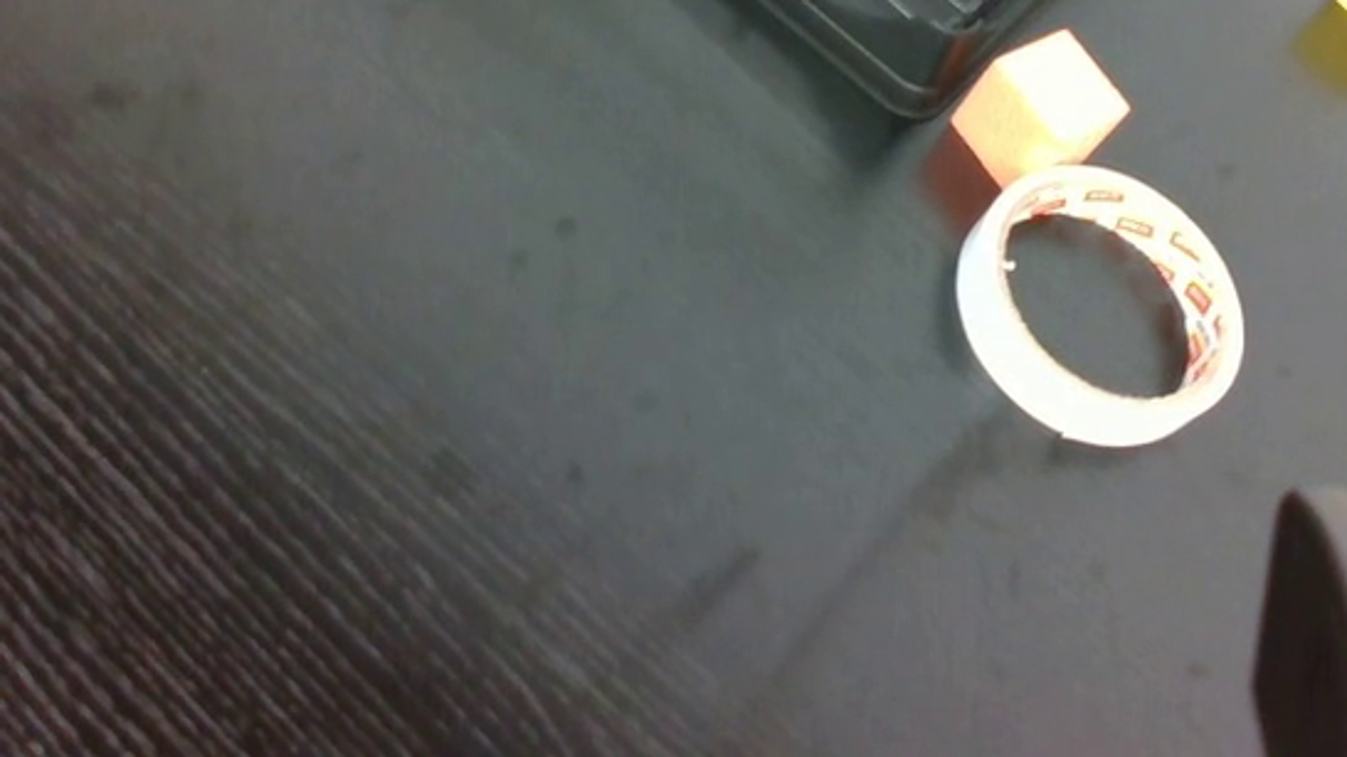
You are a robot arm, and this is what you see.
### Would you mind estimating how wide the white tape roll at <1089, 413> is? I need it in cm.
9.3 cm

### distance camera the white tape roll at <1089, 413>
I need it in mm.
470 mm

